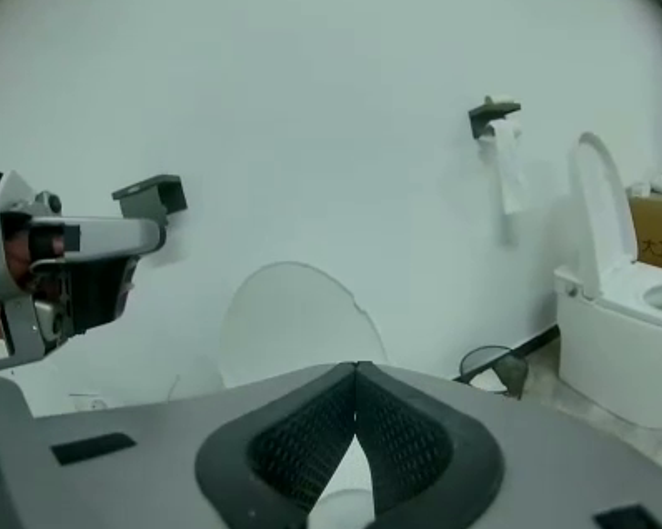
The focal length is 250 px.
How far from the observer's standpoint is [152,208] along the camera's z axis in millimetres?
587

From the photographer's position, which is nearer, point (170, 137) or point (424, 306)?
point (170, 137)

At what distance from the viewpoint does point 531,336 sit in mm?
957

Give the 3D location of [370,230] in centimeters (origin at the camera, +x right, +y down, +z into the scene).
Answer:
(12.1, -10.5, 76.5)

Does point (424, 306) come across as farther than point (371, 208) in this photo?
Yes

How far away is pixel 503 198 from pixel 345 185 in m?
0.536

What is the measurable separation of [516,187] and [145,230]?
947mm

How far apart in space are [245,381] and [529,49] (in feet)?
4.975

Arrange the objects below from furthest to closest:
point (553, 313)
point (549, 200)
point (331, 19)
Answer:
point (553, 313)
point (549, 200)
point (331, 19)

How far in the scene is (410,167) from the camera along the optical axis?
727 mm

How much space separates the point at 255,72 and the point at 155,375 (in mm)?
1074

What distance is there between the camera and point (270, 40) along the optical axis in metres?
0.587

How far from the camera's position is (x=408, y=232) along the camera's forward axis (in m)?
0.778

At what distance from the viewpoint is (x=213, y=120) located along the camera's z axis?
639 millimetres

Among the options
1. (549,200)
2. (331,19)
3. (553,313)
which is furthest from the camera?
(553,313)

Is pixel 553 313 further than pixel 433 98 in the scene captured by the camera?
Yes

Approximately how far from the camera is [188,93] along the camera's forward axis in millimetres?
607

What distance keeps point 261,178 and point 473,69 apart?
829 millimetres

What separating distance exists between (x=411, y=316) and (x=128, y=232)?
83.8 centimetres

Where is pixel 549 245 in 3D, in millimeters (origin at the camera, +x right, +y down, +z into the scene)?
(938, -64, 854)

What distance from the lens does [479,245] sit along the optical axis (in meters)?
0.816

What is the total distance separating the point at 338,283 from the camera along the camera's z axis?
20.05 inches

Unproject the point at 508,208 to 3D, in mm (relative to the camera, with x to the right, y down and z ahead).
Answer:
(590, -179, 707)
